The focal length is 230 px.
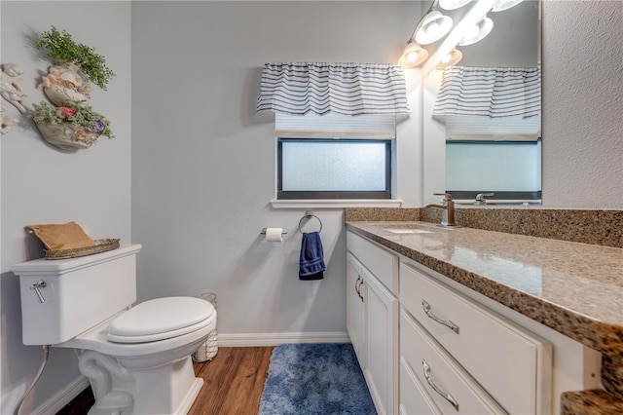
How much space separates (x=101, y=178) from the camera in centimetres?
135

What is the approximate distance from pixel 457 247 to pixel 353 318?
898mm

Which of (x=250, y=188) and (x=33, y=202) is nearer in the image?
(x=33, y=202)

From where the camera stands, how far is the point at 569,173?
0.78 meters

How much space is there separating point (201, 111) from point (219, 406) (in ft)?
5.58

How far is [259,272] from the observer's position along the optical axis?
1.59 meters

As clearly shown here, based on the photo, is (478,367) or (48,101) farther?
(48,101)

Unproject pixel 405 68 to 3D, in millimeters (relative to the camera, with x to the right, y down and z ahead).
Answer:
(659, -973, 1619)

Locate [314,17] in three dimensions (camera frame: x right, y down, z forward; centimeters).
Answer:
(2, -131, 158)

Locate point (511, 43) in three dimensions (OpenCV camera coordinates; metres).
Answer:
(0.89, -0.73, 1.03)

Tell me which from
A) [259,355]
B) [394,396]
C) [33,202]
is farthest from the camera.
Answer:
[259,355]

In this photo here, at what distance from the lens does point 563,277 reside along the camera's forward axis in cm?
41

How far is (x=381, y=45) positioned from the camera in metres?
1.59

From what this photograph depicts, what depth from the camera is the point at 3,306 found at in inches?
36.6

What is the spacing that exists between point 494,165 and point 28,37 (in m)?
2.25

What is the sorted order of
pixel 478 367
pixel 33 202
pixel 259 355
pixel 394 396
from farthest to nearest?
pixel 259 355, pixel 33 202, pixel 394 396, pixel 478 367

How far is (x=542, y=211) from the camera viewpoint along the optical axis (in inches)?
33.3

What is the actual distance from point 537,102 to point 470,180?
0.54 m

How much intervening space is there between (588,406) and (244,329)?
1647 mm

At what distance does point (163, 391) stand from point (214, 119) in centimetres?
152

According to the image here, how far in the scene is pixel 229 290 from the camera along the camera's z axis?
1.58 metres

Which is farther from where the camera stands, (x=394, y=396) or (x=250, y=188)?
(x=250, y=188)

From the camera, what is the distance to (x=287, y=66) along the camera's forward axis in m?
1.53
